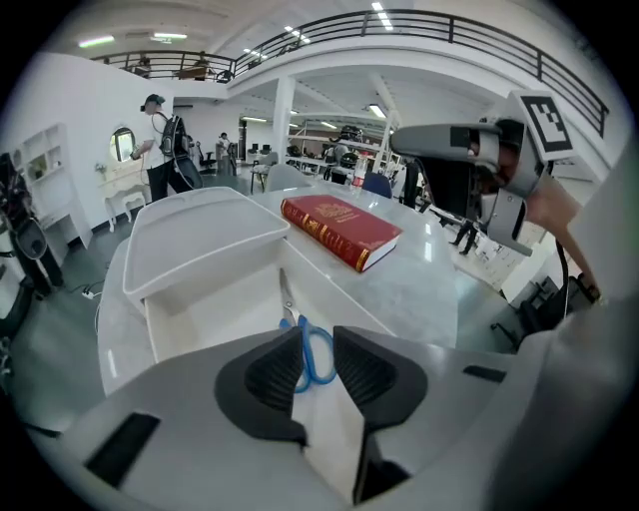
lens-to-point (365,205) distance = 0.640 m
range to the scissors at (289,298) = 0.191 m
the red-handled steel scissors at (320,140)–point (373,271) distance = red-handled steel scissors not found
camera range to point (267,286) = 0.198 m
